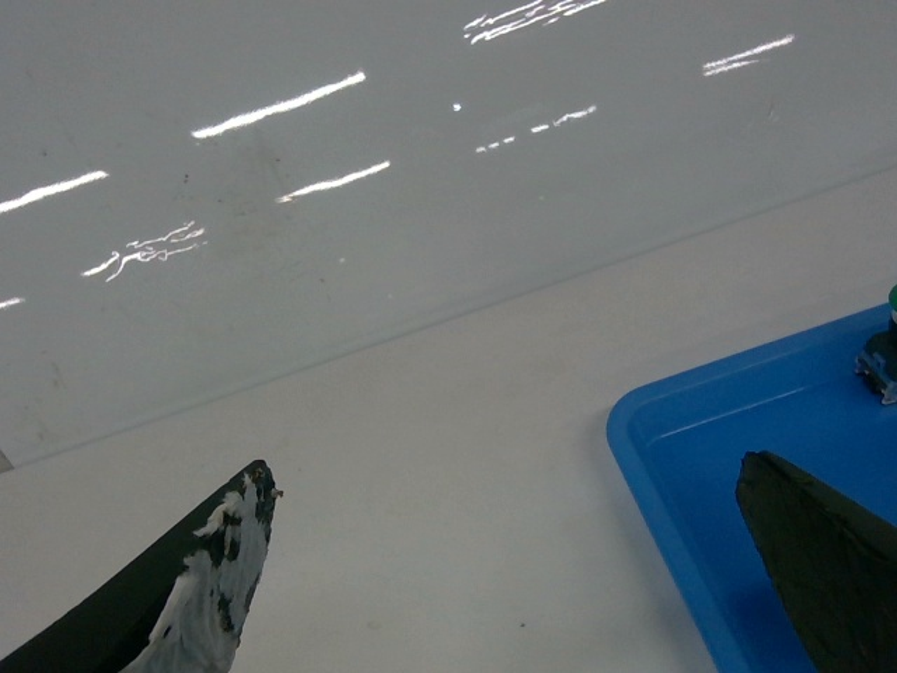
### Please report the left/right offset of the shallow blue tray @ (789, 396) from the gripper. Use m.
0.205 to the right

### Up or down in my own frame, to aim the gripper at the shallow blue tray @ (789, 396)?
down

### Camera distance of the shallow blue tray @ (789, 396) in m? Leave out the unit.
0.369

